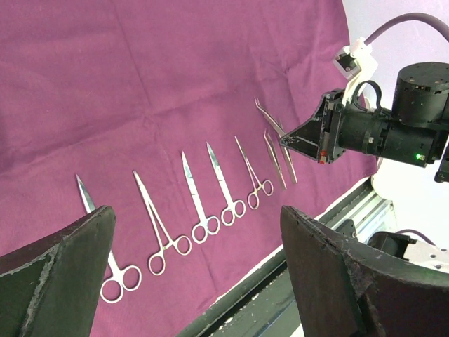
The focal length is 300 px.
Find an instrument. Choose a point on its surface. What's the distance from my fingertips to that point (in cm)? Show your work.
Where the fingertips would meet: at (195, 208), depth ≈ 14.9 cm
Instrument: at (117, 277), depth ≈ 36.9 cm
Forward = object depth - fingertip depth = 36.9 - 14.9 = 22.0 cm
Right of the fingertips ≈ -9.6 cm
Down from the fingertips ≈ 11.4 cm
Total distance = √(forward² + right² + down²) = √(22.0² + (-9.6)² + 11.4²) = 26.6 cm
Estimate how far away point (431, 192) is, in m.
0.740
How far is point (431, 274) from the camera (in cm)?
6.4
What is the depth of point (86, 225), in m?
0.112
